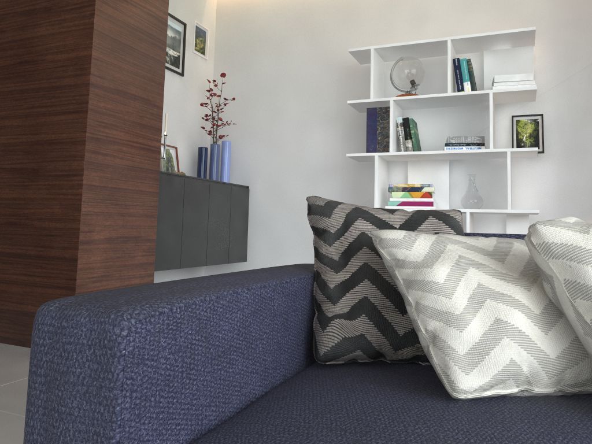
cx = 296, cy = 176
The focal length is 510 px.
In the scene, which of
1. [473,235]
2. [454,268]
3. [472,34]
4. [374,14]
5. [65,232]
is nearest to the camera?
[454,268]

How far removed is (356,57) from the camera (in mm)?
3569

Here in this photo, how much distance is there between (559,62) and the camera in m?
3.21

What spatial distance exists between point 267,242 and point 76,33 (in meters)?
2.02

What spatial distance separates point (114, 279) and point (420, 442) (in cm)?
219

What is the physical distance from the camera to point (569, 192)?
3.11m

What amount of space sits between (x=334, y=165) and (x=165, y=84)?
1.35 metres

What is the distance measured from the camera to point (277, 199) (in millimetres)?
3897

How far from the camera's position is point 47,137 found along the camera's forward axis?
2534mm

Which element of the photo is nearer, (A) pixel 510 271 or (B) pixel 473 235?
(A) pixel 510 271

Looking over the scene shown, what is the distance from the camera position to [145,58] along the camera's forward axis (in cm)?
282

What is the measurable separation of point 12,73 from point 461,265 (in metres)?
2.57

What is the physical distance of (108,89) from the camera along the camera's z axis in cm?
257

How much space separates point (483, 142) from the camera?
3.13m

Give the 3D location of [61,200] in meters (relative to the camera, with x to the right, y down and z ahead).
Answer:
(-1.13, 0.12, 2.45)

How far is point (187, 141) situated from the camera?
12.8 feet

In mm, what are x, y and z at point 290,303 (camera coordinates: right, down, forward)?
(-12, 271, 1092)

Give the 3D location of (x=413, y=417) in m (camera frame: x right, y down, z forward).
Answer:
(0.18, 0.37, 0.78)

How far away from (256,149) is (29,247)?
1.90 metres

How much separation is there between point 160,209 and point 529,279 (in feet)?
7.64

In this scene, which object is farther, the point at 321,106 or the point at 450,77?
the point at 321,106

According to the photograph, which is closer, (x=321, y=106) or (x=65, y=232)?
(x=65, y=232)

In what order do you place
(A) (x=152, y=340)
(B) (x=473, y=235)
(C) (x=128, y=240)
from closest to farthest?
(A) (x=152, y=340) → (B) (x=473, y=235) → (C) (x=128, y=240)
